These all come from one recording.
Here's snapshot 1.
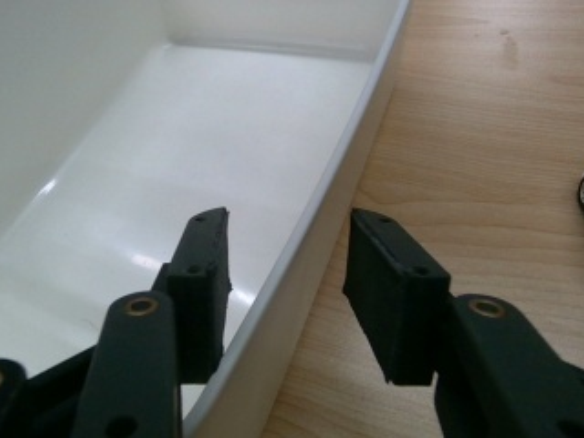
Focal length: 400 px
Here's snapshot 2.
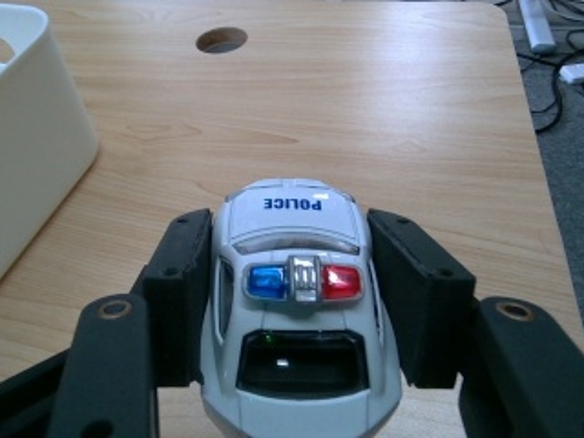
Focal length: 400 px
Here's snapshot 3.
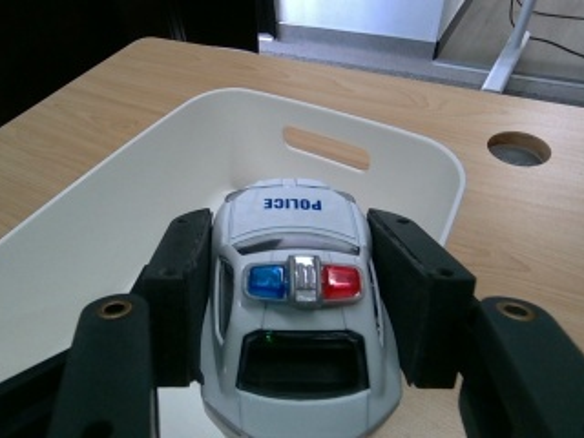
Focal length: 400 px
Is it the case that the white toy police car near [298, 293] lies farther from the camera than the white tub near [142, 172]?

no

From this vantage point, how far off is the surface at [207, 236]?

approx. 8.8 cm

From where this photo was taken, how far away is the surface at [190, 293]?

approx. 7.1 cm

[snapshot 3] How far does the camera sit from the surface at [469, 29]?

approx. 183.9 cm

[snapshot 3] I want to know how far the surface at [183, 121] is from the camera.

approx. 28.9 cm

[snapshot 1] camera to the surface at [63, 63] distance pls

approx. 23.2 cm

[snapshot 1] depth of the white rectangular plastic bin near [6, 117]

approx. 20.7 cm

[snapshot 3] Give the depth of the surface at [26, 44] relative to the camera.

approx. 110.8 cm

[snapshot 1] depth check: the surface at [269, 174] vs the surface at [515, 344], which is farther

the surface at [269, 174]

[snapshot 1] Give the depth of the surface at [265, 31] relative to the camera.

approx. 27.7 cm

